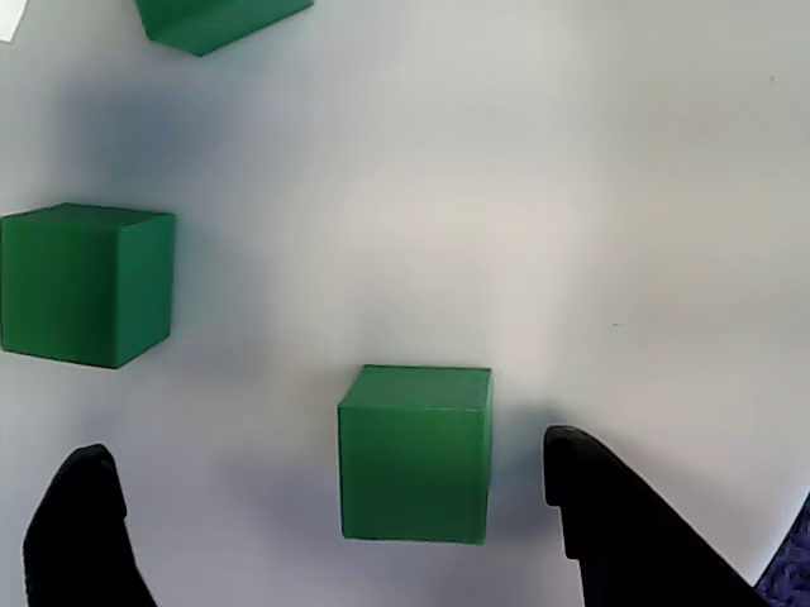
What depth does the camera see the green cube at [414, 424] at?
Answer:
3.7 in.
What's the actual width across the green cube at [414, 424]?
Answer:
0.8 in.
